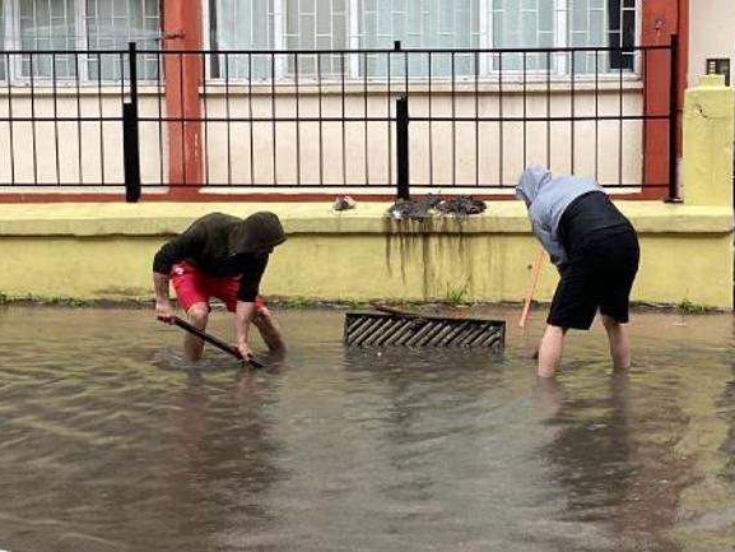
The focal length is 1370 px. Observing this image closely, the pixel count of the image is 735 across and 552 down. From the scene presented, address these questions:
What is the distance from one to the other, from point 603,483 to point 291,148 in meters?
7.15

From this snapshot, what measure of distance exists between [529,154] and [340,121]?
5.53ft

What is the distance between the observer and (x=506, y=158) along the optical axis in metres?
12.0

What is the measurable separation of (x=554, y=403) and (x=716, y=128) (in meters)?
4.01

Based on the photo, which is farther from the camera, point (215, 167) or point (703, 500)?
point (215, 167)

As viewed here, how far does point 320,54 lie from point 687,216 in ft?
11.5

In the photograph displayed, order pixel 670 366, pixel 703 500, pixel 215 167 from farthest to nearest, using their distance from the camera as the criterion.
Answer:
pixel 215 167 > pixel 670 366 > pixel 703 500

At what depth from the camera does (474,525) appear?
16.5ft

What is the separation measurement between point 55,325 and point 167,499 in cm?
469

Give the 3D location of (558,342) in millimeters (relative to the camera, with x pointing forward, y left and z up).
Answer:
(7769, -1087, -377)

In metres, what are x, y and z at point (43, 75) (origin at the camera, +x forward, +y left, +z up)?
(12.87, 3.02, 1.87)

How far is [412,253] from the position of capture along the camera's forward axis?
34.6 ft

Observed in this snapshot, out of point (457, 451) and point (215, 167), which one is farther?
point (215, 167)

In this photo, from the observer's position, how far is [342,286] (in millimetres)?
10617

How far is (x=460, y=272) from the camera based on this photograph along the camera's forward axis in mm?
10525

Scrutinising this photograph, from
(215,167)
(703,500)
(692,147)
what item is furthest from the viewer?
(215,167)

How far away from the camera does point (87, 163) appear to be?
41.1 feet

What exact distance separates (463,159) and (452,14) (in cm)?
140

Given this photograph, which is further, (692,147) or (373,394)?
(692,147)

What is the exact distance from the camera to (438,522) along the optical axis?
5.07m

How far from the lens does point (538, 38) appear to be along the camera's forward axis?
12.3 meters

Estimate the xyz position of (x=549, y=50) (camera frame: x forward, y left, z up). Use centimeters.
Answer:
(1059, -141, 175)

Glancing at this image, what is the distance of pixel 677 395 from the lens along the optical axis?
7.33 m
